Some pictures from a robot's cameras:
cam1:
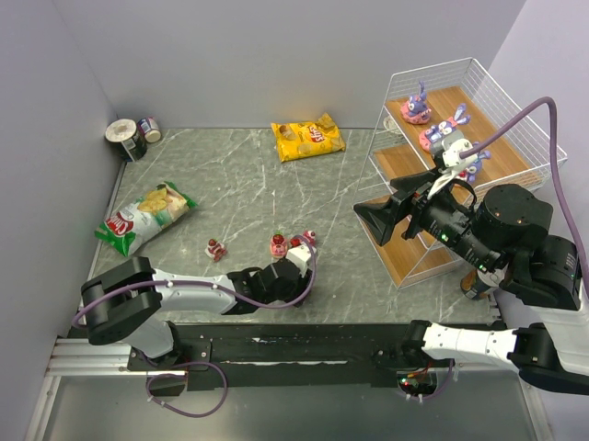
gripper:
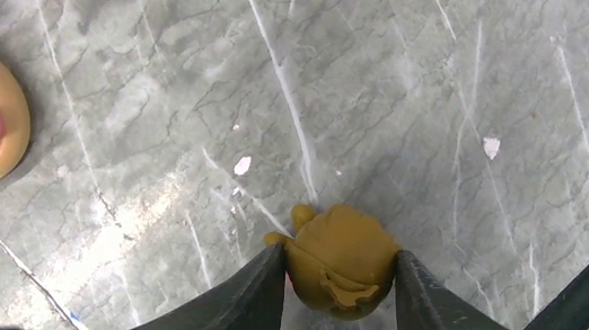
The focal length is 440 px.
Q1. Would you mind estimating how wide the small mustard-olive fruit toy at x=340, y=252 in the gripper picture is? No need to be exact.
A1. 0.03 m

